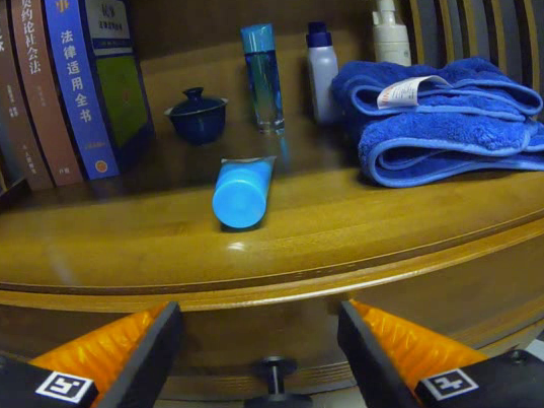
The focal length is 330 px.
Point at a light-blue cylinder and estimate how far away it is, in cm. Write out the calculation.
Position in the image: (240, 192)
Edges: (215, 186), (267, 195)
Size in pixels = sqrt((267 - 215)^2 + (195 - 186)^2) = 53 px
Actual size ≈ 2.9 cm
Depth = focal length * actual size / size in pixels = 330 * 2.9 / 53 = 18.1 cm
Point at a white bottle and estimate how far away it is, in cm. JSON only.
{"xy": [389, 32], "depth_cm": 34.2}
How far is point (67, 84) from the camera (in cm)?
27.5
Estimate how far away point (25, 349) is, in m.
0.147
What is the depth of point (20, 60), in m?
0.252
